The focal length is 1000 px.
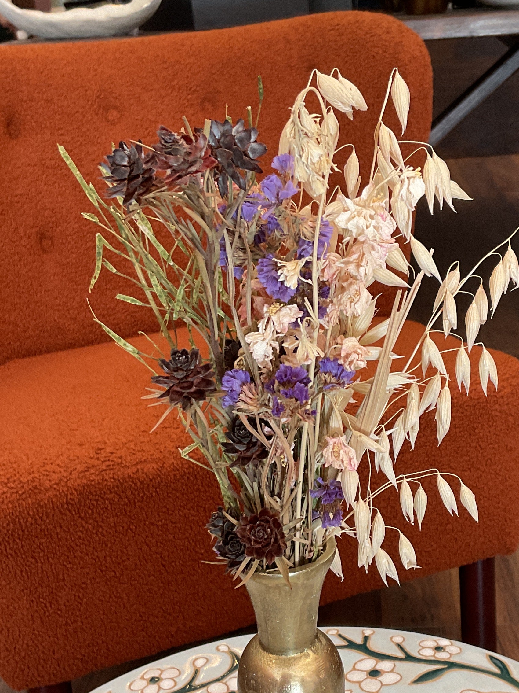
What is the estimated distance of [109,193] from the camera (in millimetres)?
427

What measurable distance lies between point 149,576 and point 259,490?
0.59 meters

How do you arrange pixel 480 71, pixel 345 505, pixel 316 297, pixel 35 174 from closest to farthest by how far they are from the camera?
pixel 316 297 → pixel 345 505 → pixel 35 174 → pixel 480 71

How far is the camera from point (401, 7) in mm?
2192

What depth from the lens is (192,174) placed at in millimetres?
412

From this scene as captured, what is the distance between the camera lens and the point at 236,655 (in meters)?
0.78

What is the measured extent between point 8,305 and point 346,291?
97 centimetres

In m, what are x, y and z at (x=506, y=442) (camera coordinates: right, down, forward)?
(0.28, 0.11, 1.12)

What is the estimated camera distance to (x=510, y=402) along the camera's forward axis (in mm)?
1104

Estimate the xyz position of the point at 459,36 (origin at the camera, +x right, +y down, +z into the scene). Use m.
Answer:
(0.38, -0.58, 1.89)

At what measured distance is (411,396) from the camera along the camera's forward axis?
470 millimetres

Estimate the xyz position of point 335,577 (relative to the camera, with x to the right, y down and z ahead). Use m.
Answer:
(0.08, 0.25, 1.08)

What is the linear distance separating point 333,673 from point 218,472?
0.14 metres

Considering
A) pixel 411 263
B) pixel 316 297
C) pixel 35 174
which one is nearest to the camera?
pixel 316 297

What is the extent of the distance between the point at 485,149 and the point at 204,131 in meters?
4.44

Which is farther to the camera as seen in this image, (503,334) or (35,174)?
(503,334)

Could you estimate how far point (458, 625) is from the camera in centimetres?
134

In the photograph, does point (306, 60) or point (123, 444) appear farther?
point (306, 60)

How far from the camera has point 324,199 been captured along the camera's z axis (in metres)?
0.45

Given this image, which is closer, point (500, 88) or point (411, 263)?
point (411, 263)

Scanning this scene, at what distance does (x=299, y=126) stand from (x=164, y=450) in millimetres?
623

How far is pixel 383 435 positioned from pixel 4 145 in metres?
0.98

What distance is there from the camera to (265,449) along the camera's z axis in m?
0.47
